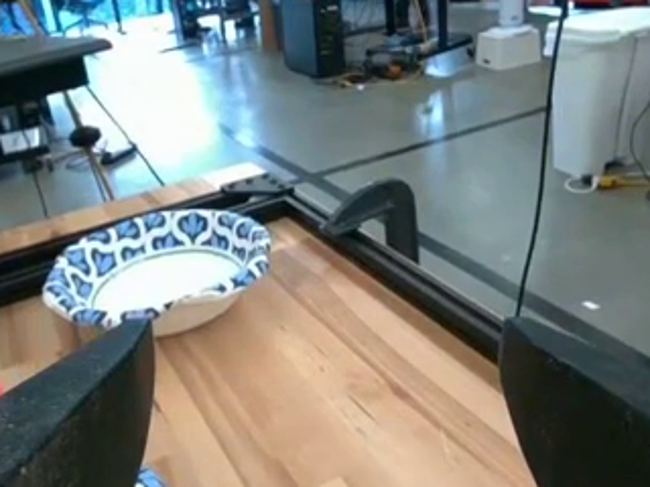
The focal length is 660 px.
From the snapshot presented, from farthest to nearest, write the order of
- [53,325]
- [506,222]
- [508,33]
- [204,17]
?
[204,17], [508,33], [506,222], [53,325]

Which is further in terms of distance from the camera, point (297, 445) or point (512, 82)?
point (512, 82)

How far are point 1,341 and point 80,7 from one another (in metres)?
4.916

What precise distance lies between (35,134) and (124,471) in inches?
148.41

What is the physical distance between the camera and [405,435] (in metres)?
0.387

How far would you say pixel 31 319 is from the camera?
535mm

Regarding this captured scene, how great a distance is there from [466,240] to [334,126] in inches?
59.19

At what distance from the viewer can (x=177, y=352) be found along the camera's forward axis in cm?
47.7

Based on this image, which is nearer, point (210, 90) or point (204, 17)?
point (210, 90)

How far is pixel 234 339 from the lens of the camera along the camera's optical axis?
1.601 feet

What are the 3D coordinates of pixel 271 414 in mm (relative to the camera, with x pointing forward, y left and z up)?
(409, 34, -106)

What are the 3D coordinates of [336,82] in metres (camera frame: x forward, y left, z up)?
(4.555, -0.070, 1.117)

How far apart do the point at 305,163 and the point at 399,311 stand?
272.3 centimetres

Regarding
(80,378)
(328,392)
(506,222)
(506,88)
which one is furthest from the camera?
(506,88)

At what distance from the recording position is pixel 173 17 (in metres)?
5.164

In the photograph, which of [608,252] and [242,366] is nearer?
[242,366]

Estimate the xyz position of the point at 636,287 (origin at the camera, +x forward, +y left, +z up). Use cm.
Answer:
(201.6, -91.5, -12.8)

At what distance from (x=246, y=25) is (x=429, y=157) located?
3.053 metres

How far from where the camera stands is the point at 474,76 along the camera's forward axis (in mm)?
4292

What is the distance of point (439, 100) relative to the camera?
12.893ft

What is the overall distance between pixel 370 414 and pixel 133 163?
3122mm

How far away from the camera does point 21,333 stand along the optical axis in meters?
0.517

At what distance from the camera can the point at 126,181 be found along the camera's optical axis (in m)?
3.068
